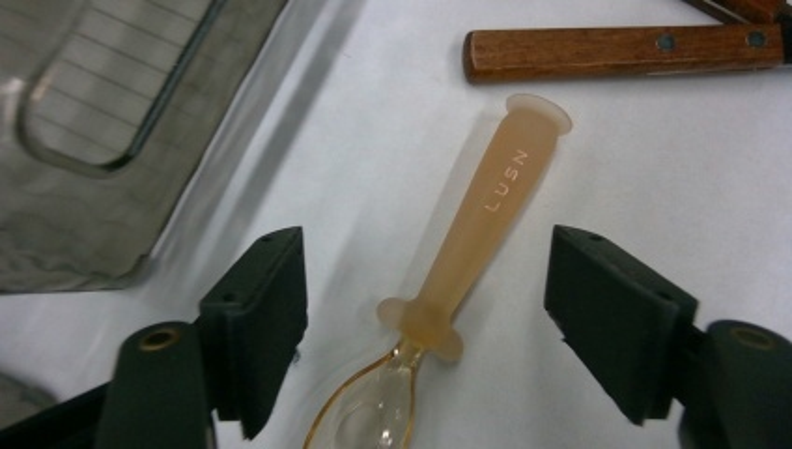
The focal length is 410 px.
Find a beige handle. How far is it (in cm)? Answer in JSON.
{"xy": [518, 154], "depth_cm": 12.8}
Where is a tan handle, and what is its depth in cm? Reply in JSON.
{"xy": [516, 55], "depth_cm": 12.7}
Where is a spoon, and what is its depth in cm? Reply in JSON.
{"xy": [365, 418], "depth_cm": 12.2}
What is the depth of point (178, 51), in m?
0.101
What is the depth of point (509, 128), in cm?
12.9
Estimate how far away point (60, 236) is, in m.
0.091
